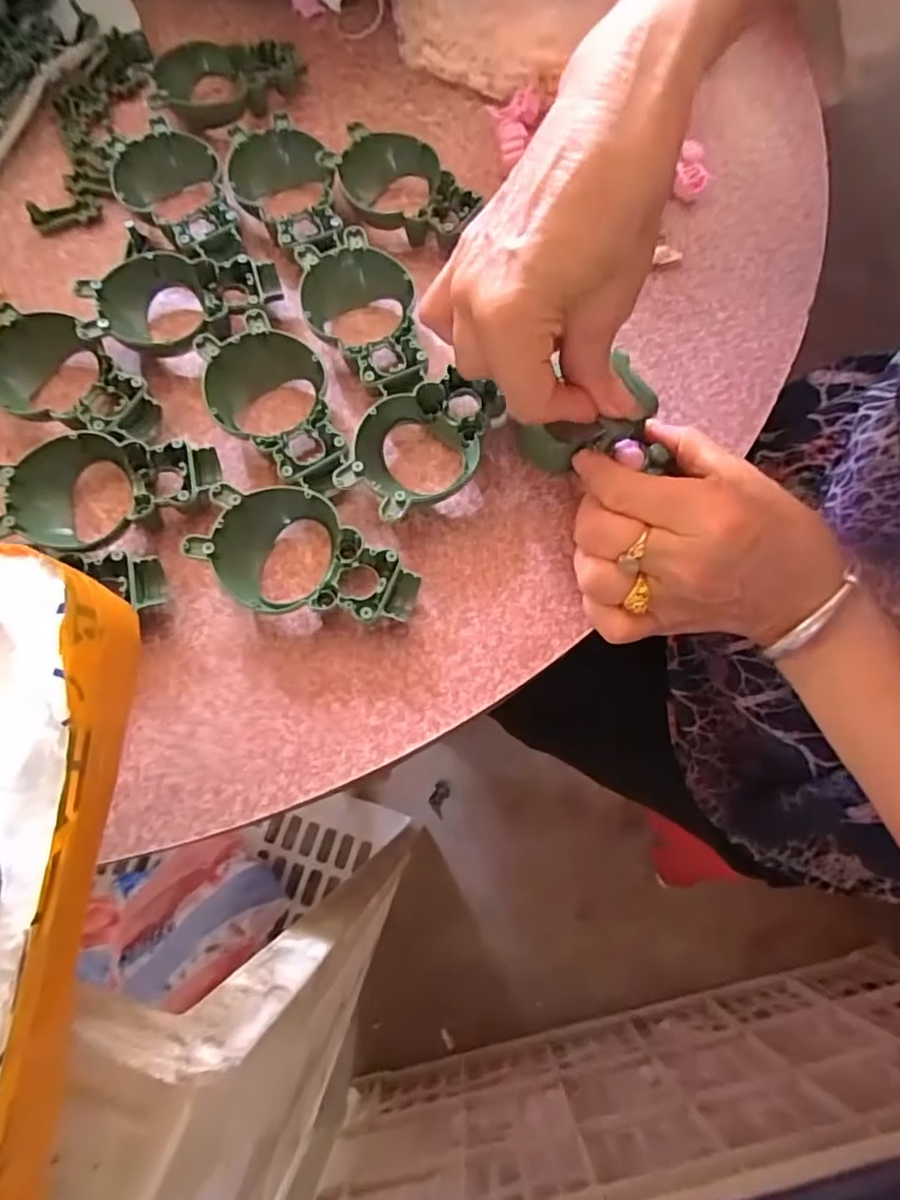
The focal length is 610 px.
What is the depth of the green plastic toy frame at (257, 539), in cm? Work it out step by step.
Opposite edges: (214, 493), (410, 615)
Real span ≈ 10.8 cm
Span in the image = √((410 − 214)² + (615 − 493)²) = 231 px
Distance = focal length × real span / span in the image = 610 × 10.8 / 231 = 28.5 cm
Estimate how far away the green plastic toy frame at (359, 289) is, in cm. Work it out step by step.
Opposite edges: (376, 248), (376, 396)
Real span ≈ 8.0 cm
Span in the image = 396 − 248 = 148 px
Distance = focal length × real span / span in the image = 610 × 8.0 / 148 = 33.0 cm
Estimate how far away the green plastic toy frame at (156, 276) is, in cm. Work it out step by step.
Opposite edges: (97, 324), (273, 265)
Real span ≈ 10.2 cm
Span in the image = √((273 − 97)² + (324 − 265)²) = 186 px
Distance = focal length × real span / span in the image = 610 × 10.2 / 186 = 33.5 cm
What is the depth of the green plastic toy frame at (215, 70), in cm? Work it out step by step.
Opposite edges: (157, 98), (302, 61)
Real span ≈ 9.5 cm
Span in the image = √((302 − 157)² + (98 − 61)²) = 150 px
Distance = focal length × real span / span in the image = 610 × 9.5 / 150 = 38.6 cm
